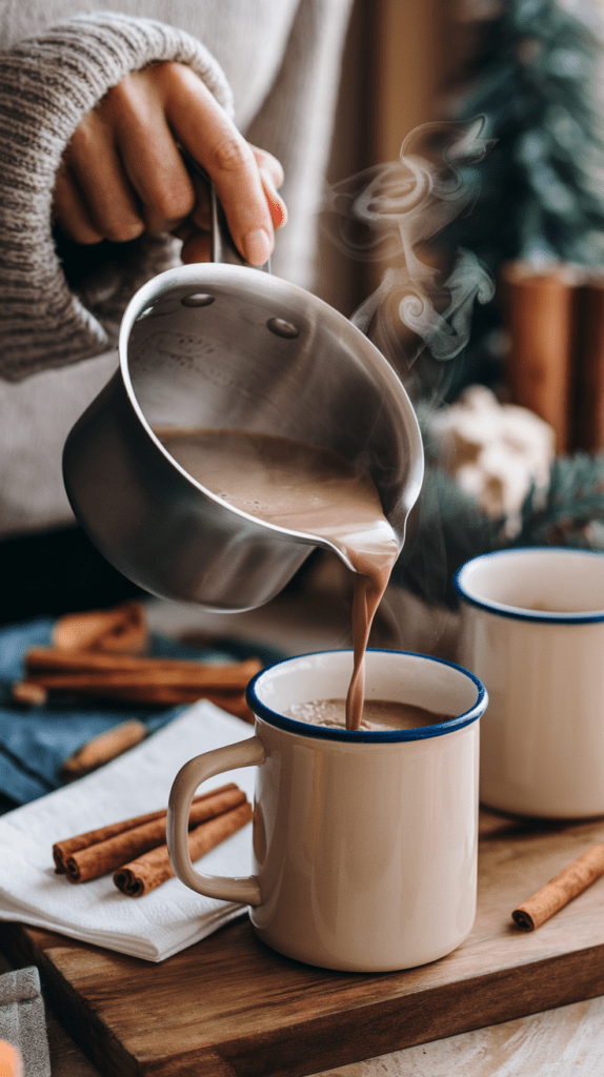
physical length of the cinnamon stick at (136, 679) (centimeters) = 10.9
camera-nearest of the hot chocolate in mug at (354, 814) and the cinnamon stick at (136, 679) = hot chocolate in mug
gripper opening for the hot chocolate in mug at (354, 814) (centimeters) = 9.9
